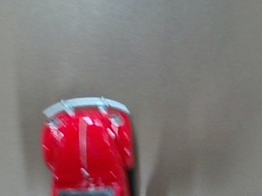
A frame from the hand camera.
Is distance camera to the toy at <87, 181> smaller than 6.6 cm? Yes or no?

no

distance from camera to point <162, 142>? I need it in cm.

approximately 14.9 cm

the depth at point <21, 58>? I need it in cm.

approximately 14.8 cm

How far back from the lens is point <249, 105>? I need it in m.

approximately 0.149 m

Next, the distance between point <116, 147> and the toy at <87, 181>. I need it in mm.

approximately 21 mm

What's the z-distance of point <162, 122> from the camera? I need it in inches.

approximately 5.9 in

